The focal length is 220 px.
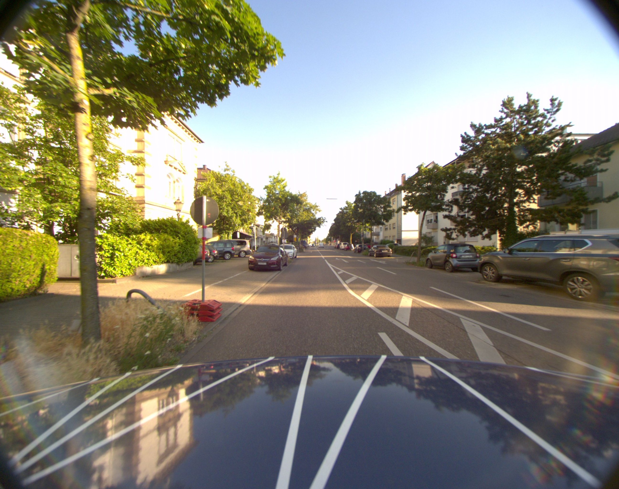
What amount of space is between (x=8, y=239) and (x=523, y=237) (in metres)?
25.4

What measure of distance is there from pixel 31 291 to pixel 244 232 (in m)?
32.7

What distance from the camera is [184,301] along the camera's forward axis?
6.19 metres

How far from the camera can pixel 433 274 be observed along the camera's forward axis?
11541 millimetres

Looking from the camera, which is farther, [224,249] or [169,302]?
[224,249]

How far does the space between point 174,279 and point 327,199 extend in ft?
82.5

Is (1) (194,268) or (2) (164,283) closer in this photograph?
(2) (164,283)

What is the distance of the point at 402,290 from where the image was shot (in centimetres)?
742

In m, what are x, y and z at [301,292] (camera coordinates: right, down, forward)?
(-0.31, 1.54, 7.40)

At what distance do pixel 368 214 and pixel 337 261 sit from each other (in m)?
10.7

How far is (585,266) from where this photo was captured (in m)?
5.69

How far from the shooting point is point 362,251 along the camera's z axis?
34.1 m

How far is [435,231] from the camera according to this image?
3326 cm

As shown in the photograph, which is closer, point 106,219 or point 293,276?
point 106,219

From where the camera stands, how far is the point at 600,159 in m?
11.7

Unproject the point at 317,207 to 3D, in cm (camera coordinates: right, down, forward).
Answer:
(139, -776, 4303)

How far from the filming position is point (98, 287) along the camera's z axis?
7.52 metres

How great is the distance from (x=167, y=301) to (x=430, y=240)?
3672 cm

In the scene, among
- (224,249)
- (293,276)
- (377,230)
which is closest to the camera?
(293,276)

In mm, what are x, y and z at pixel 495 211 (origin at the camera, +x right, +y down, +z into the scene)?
(12755, -2467, 15029)

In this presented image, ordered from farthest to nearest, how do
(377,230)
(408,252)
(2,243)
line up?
(377,230) → (408,252) → (2,243)

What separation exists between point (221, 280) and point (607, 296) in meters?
12.0

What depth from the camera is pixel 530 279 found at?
23.1ft
